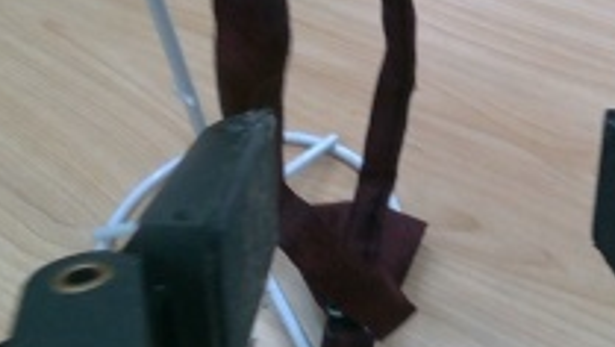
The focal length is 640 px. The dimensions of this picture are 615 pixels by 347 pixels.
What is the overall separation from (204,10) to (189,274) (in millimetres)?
355

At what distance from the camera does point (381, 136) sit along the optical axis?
0.215 metres

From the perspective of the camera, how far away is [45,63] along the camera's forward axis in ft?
1.291

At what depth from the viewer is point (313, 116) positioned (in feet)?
1.091

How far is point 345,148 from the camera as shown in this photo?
12.04 inches

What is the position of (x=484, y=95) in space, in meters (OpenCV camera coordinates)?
(0.092, -0.041, 0.324)

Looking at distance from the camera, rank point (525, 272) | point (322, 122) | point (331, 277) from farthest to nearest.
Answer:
point (322, 122) → point (525, 272) → point (331, 277)

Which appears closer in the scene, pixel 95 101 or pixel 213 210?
pixel 213 210

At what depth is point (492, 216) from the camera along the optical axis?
278 millimetres

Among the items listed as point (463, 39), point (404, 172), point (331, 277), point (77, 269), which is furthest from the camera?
point (463, 39)

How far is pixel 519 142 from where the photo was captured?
30.1 cm

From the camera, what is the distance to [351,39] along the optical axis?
14.45 inches

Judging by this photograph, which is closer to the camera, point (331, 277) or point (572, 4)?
point (331, 277)

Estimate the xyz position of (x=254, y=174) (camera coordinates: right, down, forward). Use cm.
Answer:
(-0.7, 0.0, 8.6)

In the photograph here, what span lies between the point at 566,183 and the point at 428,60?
10.7cm

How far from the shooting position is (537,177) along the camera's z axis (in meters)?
0.286

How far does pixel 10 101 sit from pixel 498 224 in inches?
10.78

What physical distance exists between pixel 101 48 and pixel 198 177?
1.114 ft

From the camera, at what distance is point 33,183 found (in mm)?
331

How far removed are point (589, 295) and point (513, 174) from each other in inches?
2.62

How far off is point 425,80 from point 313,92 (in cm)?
6.0

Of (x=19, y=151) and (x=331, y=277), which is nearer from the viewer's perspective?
(x=331, y=277)

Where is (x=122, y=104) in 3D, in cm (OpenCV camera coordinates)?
(-9.9, -3.8, 35.9)
